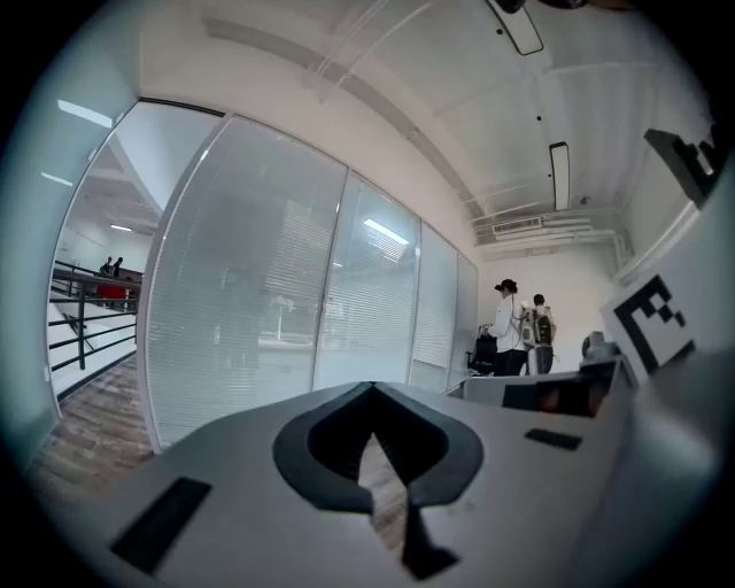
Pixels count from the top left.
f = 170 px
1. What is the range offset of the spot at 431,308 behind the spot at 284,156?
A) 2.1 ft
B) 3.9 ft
B
